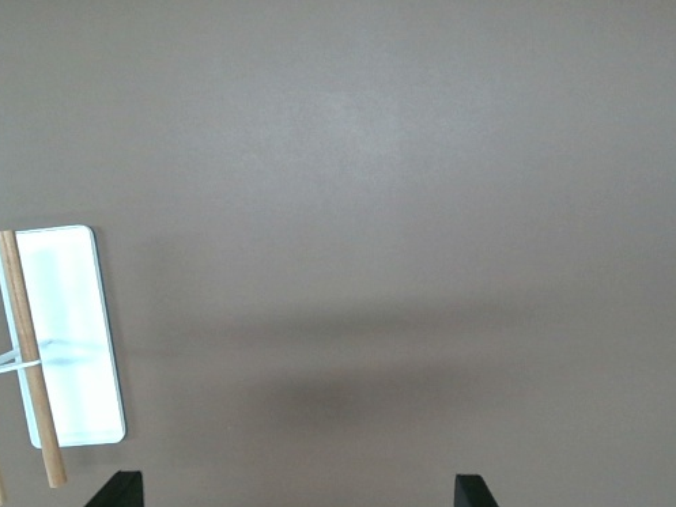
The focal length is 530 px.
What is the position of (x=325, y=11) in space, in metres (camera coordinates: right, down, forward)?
(-0.012, -0.231, 0.518)

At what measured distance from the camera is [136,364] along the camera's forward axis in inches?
22.15

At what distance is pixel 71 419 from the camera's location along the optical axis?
56.4cm

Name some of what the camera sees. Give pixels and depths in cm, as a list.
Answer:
- rack (56, 348): 55.6 cm

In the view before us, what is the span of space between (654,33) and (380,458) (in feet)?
1.66

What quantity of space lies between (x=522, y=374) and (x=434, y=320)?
11.2 cm

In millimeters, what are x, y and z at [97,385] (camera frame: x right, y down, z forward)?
(-261, 143, 559)

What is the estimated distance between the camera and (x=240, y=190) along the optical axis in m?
0.54

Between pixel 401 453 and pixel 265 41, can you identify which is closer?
pixel 265 41

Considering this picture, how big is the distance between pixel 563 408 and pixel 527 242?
0.18 metres

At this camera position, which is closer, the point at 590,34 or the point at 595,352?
the point at 590,34

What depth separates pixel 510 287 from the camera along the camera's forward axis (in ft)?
1.77

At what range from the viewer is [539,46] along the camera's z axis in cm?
51.5

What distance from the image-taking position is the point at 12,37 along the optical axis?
530mm

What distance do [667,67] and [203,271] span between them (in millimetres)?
497

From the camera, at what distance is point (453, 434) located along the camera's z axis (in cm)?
56.0

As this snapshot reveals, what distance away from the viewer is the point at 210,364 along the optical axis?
0.56 metres
